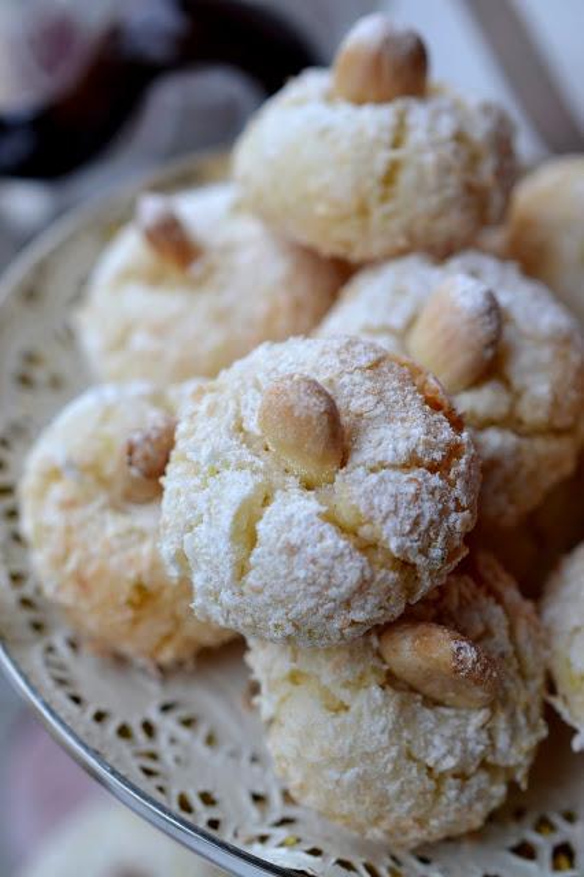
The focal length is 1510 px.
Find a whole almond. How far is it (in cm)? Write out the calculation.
Position in the image: (440, 663)
Edges: (381, 633), (495, 692)
Size in the image = sqrt((495 - 381)**2 + (692 - 633)**2) = 128 px
Physical size ~ 1.9 cm
Distance = focal length * physical size / size in the image = 1510 * 1.9 / 128 = 22.4 cm
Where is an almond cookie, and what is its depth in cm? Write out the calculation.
Position in the image: (318, 489)
Edges: (178, 574), (450, 407)
Size in the image = sqrt((450 - 178)**2 + (574 - 407)**2) = 319 px
Physical size ~ 4.6 cm
Distance = focal length * physical size / size in the image = 1510 * 4.6 / 319 = 21.8 cm
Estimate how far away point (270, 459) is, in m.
0.221
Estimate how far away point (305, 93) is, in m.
0.279
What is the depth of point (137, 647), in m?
0.260
